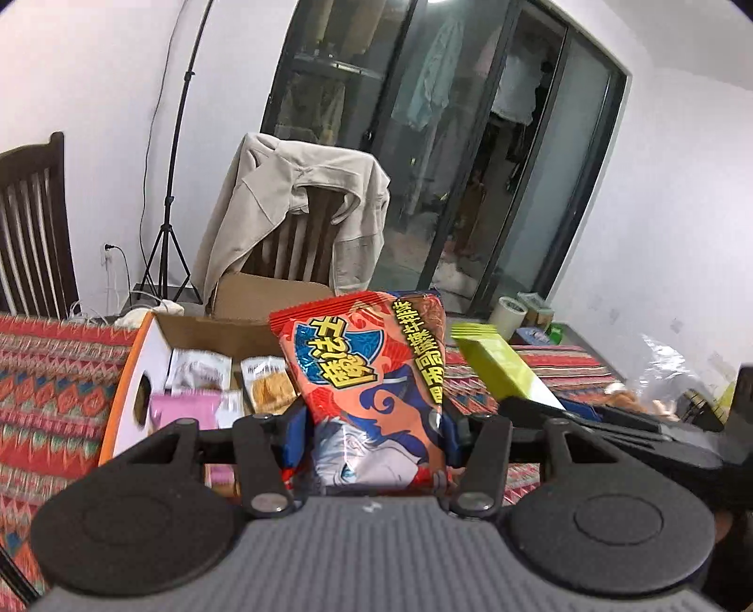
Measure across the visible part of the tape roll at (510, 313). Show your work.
True span ≈ 21.1 cm
Edges: (493, 309), (521, 325)
Apparent span = √((521 − 493)² + (325 − 309)²) = 32 px
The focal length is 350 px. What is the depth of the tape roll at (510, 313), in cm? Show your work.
Depth = focal length × true span ÷ apparent span = 350 × 21.1 ÷ 32 = 230.8 cm
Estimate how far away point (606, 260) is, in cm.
225.9
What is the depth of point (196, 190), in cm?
138.7
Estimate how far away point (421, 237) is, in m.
2.156
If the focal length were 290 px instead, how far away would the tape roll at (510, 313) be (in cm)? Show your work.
Depth = focal length × true span ÷ apparent span = 290 × 21.1 ÷ 32 = 191.2 cm
